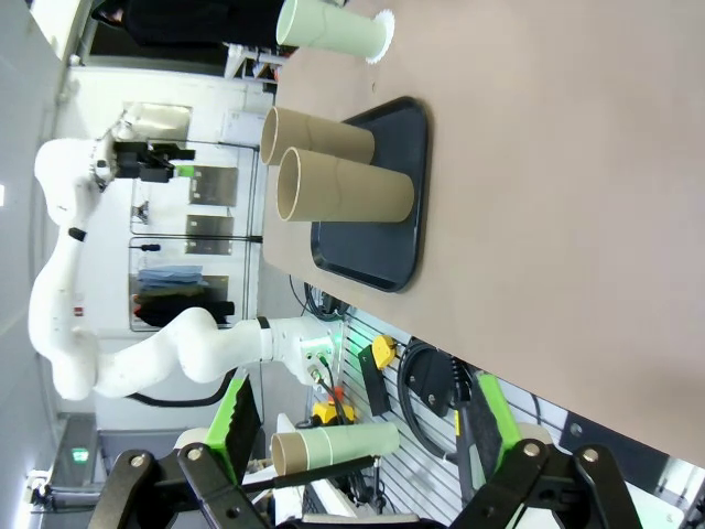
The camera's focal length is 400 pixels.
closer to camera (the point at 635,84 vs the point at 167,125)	the point at 635,84
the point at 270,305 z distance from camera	4008 mm
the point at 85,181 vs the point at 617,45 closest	the point at 617,45
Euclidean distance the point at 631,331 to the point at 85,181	853 mm
